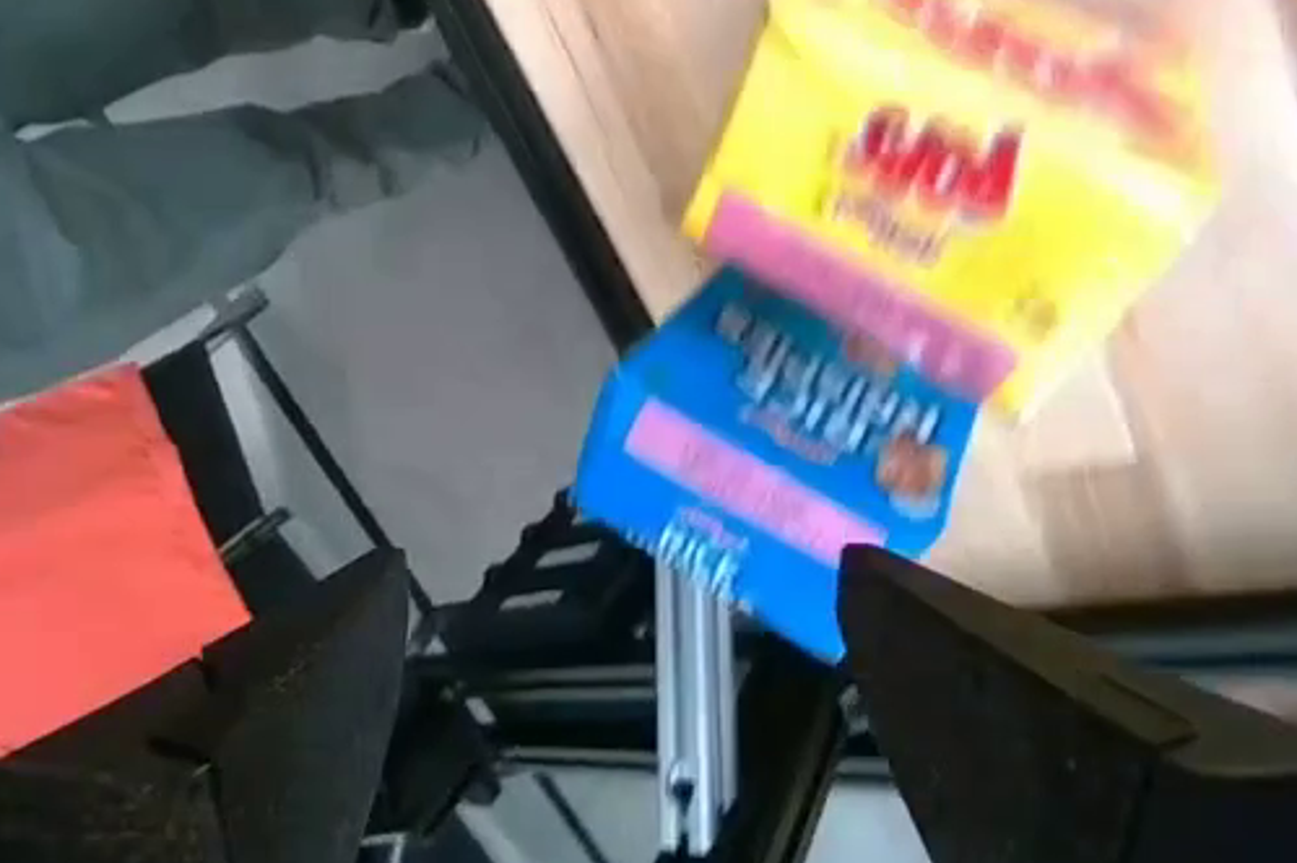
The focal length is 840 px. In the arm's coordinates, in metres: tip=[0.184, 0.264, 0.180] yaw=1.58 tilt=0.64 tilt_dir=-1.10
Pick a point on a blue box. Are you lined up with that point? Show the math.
Blue box: at (775, 448)
Going straight down, the gripper lands at: (958, 179)
Gap right in the picture: about -0.004 m
Gap up in the picture: about -0.026 m
Picture right, in the arm's axes = (cos(yaw), sin(yaw)) = (cos(1.58), sin(1.58)) = (-0.009, 1.000)
Picture up, in the arm's axes = (-sin(yaw), cos(yaw)) = (-1.000, -0.009)
Move = gap right * picture right + gap up * picture up = -0.004 * (-0.009, 1.000) + (-0.026) * (-1.000, -0.009) = (0.026, -0.004) m
New position = tip + move = (0.184, 0.264) + (0.026, -0.004) = (0.210, 0.260) m
Distance to move = sqrt(0.026^2 + (-0.004)^2) = 0.026 m
Lined up (within 0.02 m)? 0.026 >= 0.02, so no
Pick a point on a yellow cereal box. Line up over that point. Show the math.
Yellow cereal box: at (960, 185)
Going straight down, the gripper lands at: (958, 179)
Gap right in the picture: about 0.017 m
Gap up in the picture: about 0.037 m
Picture right, in the arm's axes = (cos(yaw), sin(yaw)) = (cos(1.58), sin(1.58)) = (-0.009, 1.000)
Picture up, in the arm's axes = (-sin(yaw), cos(yaw)) = (-1.000, -0.009)
Move = gap right * picture right + gap up * picture up = 0.017 * (-0.009, 1.000) + 0.037 * (-1.000, -0.009) = (-0.037, 0.017) m
New position = tip + move = (0.184, 0.264) + (-0.037, 0.017) = (0.147, 0.281) m
Distance to move = sqrt((-0.037)^2 + 0.017^2) = 0.041 m
Lined up already (within 0.02 m)? 0.041 >= 0.02, so no
